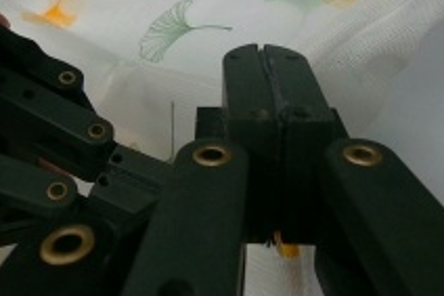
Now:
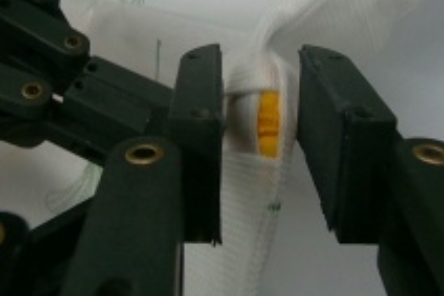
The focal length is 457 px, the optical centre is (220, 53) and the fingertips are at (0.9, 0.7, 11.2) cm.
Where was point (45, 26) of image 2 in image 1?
[68, 114]
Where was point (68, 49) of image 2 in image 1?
[92, 138]
